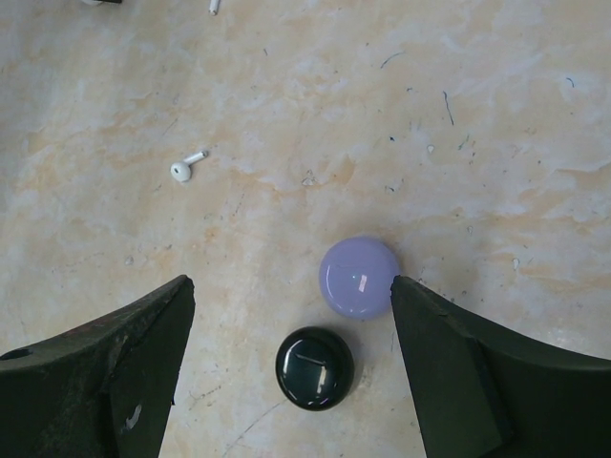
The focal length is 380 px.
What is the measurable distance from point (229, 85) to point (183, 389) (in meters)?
0.240

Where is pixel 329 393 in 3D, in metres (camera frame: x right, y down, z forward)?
(0.014, 0.092, 0.212)

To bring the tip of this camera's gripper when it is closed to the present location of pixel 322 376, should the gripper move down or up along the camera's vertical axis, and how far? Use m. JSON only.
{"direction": "down", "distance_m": 0.063}

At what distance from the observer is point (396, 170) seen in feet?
0.790

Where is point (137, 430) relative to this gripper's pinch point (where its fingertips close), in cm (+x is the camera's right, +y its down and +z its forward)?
(-4.0, 3.2, -5.3)

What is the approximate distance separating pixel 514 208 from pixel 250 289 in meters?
0.175

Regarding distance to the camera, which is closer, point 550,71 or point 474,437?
point 474,437

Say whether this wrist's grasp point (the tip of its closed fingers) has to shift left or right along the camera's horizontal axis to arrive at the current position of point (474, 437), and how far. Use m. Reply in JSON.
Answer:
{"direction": "right", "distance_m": 0.041}

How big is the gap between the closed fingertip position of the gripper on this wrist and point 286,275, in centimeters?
10.9

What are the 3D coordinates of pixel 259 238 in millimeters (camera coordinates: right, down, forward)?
(-33, 4, 271)

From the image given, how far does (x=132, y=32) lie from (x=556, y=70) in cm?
36.6

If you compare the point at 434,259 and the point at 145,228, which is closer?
the point at 434,259

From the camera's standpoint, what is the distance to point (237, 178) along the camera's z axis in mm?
287

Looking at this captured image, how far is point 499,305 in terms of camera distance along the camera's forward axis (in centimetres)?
20.5

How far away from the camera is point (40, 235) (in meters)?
0.367

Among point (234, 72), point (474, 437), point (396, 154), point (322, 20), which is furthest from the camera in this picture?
point (234, 72)

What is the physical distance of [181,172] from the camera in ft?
0.976

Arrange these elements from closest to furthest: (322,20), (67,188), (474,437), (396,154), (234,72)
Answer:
(474,437) < (396,154) < (322,20) < (234,72) < (67,188)

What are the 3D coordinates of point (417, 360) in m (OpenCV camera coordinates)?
(0.035, 0.040, 0.117)

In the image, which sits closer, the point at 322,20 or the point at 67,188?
the point at 322,20

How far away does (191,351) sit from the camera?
0.276 metres

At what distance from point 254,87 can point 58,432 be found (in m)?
0.276

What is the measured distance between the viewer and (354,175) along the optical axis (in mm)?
251

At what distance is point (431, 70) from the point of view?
0.243 meters

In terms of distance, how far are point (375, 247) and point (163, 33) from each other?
0.292m

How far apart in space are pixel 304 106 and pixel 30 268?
31.2cm

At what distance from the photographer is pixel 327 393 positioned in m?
0.212
